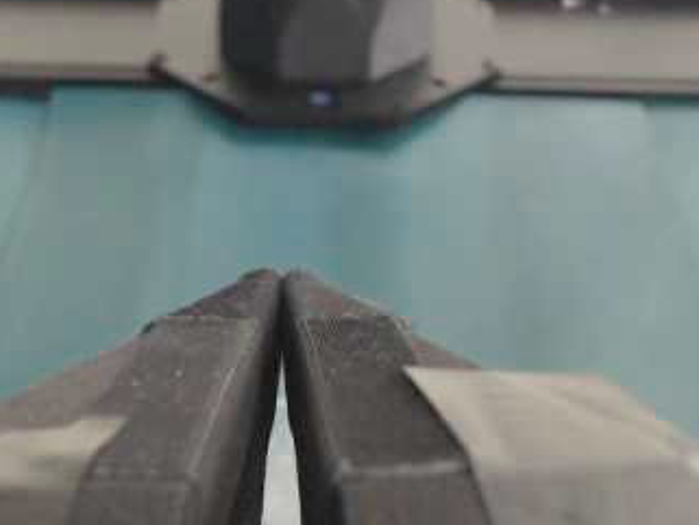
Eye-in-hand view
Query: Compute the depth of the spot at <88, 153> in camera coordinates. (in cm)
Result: 67.1 cm
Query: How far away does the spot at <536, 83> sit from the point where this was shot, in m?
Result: 0.741 m
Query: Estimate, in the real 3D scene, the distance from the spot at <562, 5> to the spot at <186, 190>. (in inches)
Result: 12.8 in
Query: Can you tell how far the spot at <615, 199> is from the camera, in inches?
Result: 25.5 in
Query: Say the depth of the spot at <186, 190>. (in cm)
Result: 64.2 cm
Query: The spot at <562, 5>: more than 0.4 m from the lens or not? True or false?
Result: true
